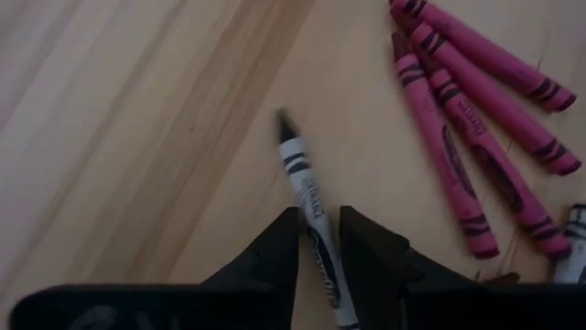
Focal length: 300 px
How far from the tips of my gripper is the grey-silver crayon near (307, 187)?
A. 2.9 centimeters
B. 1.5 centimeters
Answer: B.
